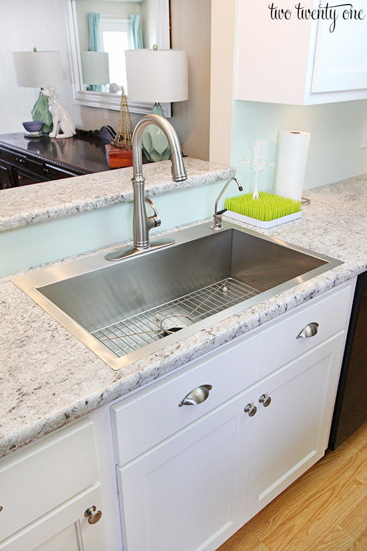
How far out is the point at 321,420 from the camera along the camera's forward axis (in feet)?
5.12

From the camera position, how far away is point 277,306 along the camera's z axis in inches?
44.8

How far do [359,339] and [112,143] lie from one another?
1600 millimetres

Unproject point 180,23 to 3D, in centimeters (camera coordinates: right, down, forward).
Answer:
(-1, -117, 215)

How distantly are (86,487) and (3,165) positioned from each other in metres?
3.08

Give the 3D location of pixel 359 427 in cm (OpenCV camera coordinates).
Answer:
(68, 59, 179)

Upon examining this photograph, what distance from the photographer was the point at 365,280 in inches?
56.0

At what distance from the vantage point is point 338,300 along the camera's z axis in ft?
4.49

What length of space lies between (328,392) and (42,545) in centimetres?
100

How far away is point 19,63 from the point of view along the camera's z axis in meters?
3.37

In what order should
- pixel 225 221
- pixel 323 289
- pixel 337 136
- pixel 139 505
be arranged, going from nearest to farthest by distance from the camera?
pixel 139 505 < pixel 323 289 < pixel 225 221 < pixel 337 136

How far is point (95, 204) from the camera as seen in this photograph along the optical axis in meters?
1.38

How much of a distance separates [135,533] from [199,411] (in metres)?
0.31

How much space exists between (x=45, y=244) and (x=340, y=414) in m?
1.15

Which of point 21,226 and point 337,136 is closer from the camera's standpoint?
point 21,226

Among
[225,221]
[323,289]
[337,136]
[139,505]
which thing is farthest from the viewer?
[337,136]

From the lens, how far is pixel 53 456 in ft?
2.70

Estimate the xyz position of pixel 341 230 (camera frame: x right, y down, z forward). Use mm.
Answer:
(554, -156, 1609)

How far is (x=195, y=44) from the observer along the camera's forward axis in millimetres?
2062

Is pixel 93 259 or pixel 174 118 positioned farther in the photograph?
pixel 174 118

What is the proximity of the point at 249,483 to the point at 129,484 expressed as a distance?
0.50m

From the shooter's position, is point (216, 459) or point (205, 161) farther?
point (205, 161)

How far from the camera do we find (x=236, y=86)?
1611mm
